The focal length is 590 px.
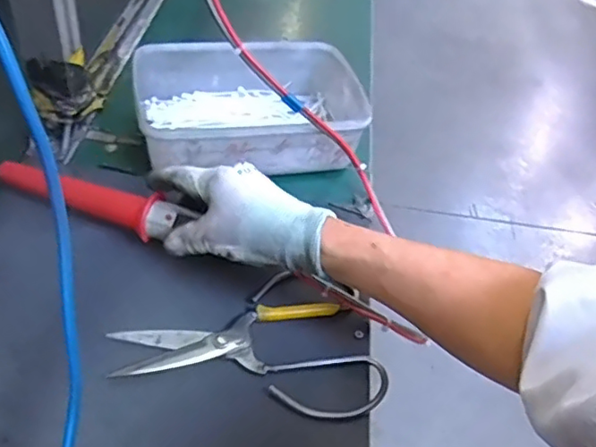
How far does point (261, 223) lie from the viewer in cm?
42.1

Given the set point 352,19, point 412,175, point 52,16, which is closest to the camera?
point 52,16

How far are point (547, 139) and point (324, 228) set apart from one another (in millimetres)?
1901

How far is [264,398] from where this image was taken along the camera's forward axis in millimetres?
422

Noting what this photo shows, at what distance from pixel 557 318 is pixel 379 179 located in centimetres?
172.4

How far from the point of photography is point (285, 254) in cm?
42.2

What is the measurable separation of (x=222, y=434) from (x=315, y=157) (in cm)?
29.5

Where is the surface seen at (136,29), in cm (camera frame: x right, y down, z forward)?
(-21.1, -25.4, 77.1)

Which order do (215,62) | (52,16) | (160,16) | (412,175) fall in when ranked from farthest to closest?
(412,175) → (160,16) → (215,62) → (52,16)

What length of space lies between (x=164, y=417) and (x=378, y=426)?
33.59 inches

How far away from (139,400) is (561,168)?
1860 millimetres

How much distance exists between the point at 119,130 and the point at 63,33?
0.407ft

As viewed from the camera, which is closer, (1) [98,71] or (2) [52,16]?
(2) [52,16]

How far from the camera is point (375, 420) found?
117.5 cm

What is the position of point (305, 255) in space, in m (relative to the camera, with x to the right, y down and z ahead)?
(0.005, 0.022, 0.418)

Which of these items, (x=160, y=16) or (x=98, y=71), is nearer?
(x=98, y=71)

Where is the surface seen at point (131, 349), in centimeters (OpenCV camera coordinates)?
(-12.2, 9.2, 43.4)

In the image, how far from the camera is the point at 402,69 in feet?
7.460

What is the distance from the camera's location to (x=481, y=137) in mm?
2165

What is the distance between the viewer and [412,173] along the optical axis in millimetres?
2112

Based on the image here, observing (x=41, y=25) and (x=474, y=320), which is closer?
(x=474, y=320)

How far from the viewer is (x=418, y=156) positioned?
2.149 m

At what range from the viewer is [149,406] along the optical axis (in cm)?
40.6
